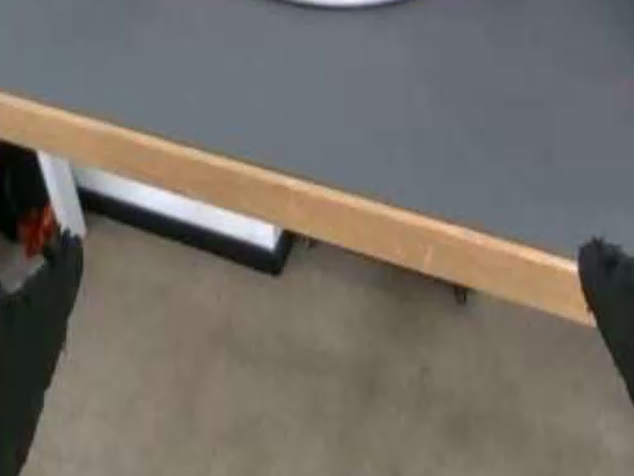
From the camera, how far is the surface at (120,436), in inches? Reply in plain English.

From where the picture was taken, the surface at (120,436) is about 43.9 inches away.

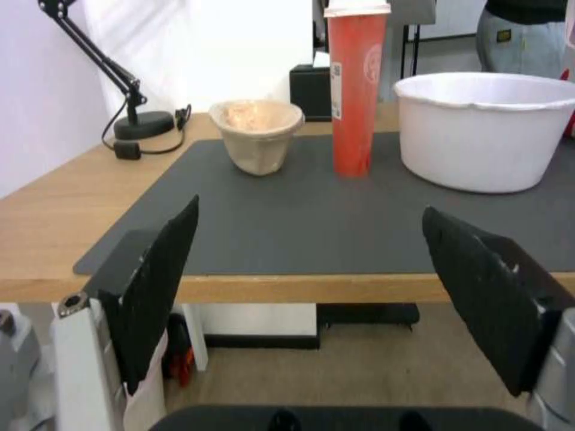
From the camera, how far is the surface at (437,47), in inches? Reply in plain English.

From where the picture was taken, the surface at (437,47) is about 119.7 inches away.

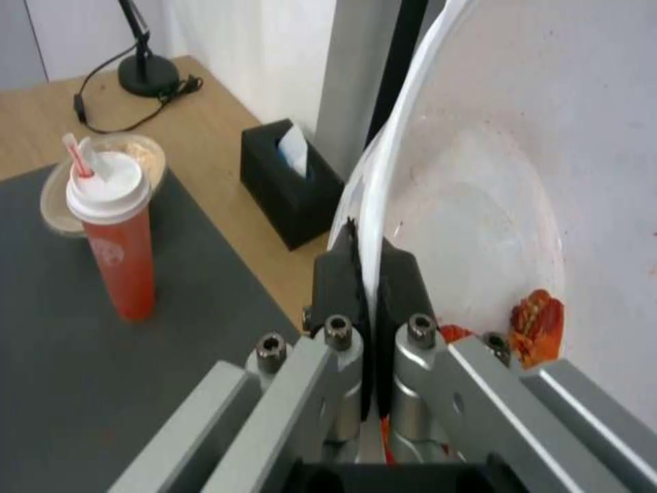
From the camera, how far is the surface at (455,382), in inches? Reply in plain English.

From where the picture was taken, the surface at (455,382) is about 3.0 inches away.

